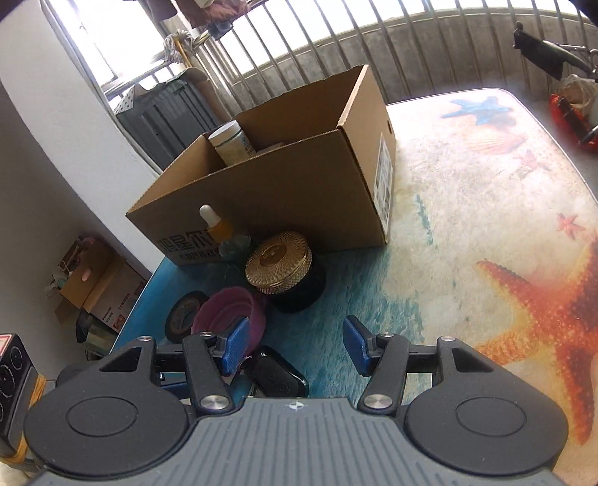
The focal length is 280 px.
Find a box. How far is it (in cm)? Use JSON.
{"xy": [299, 187], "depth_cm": 19.0}
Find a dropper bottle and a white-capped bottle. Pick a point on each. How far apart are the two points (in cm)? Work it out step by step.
Dropper bottle: pixel (220, 232), depth ≈ 22.8 cm
White-capped bottle: pixel (229, 143), depth ≈ 36.7 cm
Offset in the image plane ≈ 14.2 cm
Depth offset = 36.7 - 22.8 = 13.9 cm
Distance = sqrt(offset in the image plane^2 + depth offset^2) = sqrt(14.2^2 + 13.9^2) = 19.9 cm
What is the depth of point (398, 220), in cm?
23.5
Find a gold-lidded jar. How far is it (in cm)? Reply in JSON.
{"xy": [284, 269], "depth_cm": 19.9}
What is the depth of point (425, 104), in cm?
36.5
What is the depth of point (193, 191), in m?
0.23
